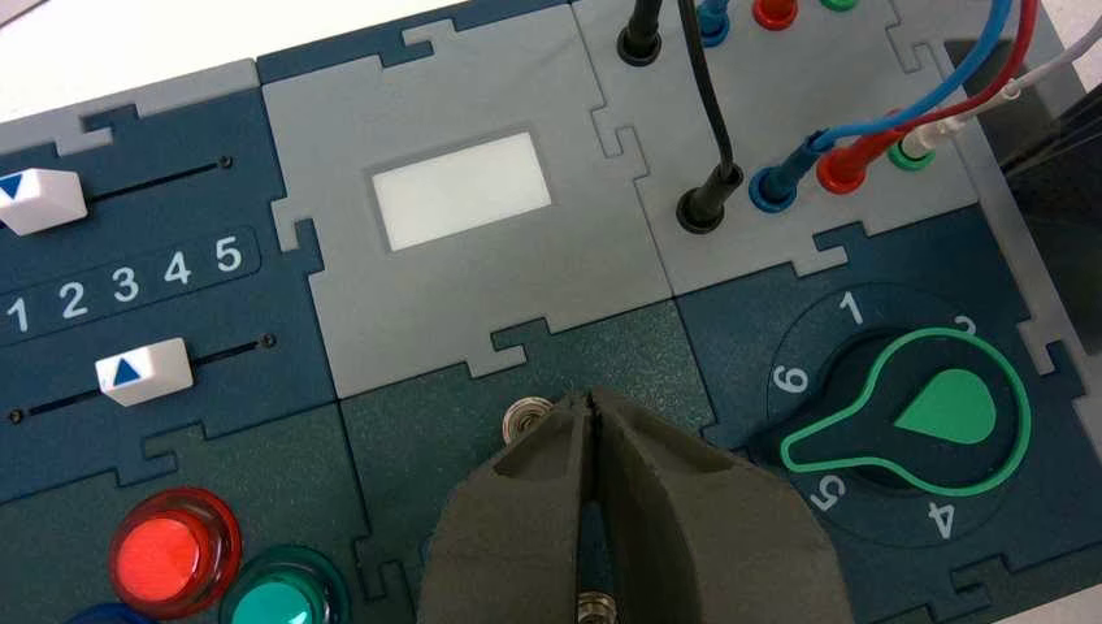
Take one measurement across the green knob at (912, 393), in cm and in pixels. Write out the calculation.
True span ≈ 3.7 cm
Edges: (900, 475), (923, 329)
Apparent span = sqrt((923 - 900)^2 + (475 - 329)^2) = 148 px
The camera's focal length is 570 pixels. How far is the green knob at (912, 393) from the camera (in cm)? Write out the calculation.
Depth = focal length * true span / apparent span = 570 * 3.7 / 148 = 14.2 cm
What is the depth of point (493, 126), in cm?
16.9
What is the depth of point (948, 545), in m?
0.151
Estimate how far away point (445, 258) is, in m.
0.163
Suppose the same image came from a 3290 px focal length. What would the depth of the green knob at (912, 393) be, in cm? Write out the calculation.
Depth = focal length * true span / apparent span = 3290 * 3.7 / 148 = 82.2 cm
